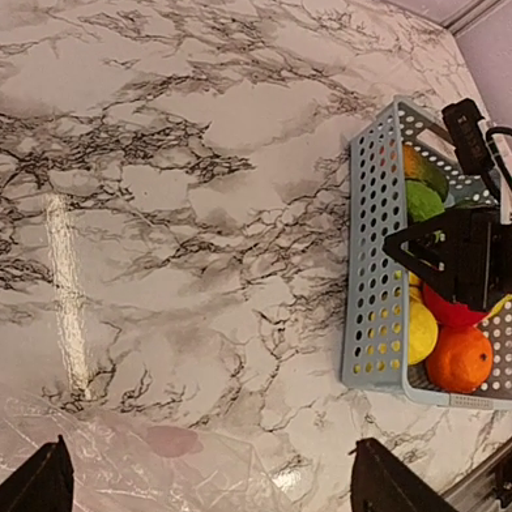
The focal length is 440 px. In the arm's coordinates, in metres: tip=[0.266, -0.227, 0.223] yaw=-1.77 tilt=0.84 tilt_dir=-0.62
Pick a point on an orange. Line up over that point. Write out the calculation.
Orange: pixel (457, 366)
Going straight down, the gripper lands at: (81, 406)
Gap right in the image ≈ 0.338 m
Gap up in the image ≈ 0.015 m
Image right, in the arm's axes = (cos(yaw), sin(yaw)) = (cos(-1.77), sin(-1.77)) = (-0.198, -0.980)
Image up, in the arm's axes = (-sin(yaw), cos(yaw)) = (0.980, -0.198)
Move = gap right · image right + gap up · image up = 0.338 · (-0.198, -0.980) + 0.015 · (0.980, -0.198) = (-0.052, -0.334) m
Target = tip + move = (0.266, -0.227) + (-0.052, -0.334) = (0.214, -0.561) m
Distance to move = √((-0.052)² + (-0.334)²) = 0.338 m
Lined up already (within 0.02 m)? 0.338 ≥ 0.02, so no
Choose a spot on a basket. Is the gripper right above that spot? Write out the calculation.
Basket: pixel (374, 362)
Going straight down, the gripper lands at: (81, 406)
Gap right in the image ≈ 0.224 m
Gap up in the image ≈ 0.027 m
Image right, in the arm's axes = (cos(yaw), sin(yaw)) = (cos(-1.77), sin(-1.77)) = (-0.198, -0.980)
Image up, in the arm's axes = (-sin(yaw), cos(yaw)) = (0.980, -0.198)
Move = gap right · image right + gap up · image up = 0.224 · (-0.198, -0.980) + 0.027 · (0.980, -0.198) = (-0.018, -0.225) m
Target = tip + move = (0.266, -0.227) + (-0.018, -0.225) = (0.248, -0.452) m
Distance to move = √((-0.018)² + (-0.225)²) = 0.226 m
Lined up (within 0.02 m)? 0.226 ≥ 0.02, so no
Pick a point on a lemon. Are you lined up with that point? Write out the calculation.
Lemon: pixel (423, 332)
Going straight down, the gripper lands at: (81, 406)
Gap right in the image ≈ 0.261 m
Gap up in the image ≈ 0.049 m
Image right, in the arm's axes = (cos(yaw), sin(yaw)) = (cos(-1.77), sin(-1.77)) = (-0.198, -0.980)
Image up, in the arm's axes = (-sin(yaw), cos(yaw)) = (0.980, -0.198)
Move = gap right · image right + gap up · image up = 0.261 · (-0.198, -0.980) + 0.049 · (0.980, -0.198) = (-0.004, -0.265) m
Target = tip + move = (0.266, -0.227) + (-0.004, -0.265) = (0.262, -0.492) m
Distance to move = √((-0.004)² + (-0.265)²) = 0.265 m
Lined up (within 0.02 m)? 0.265 ≥ 0.02, so no
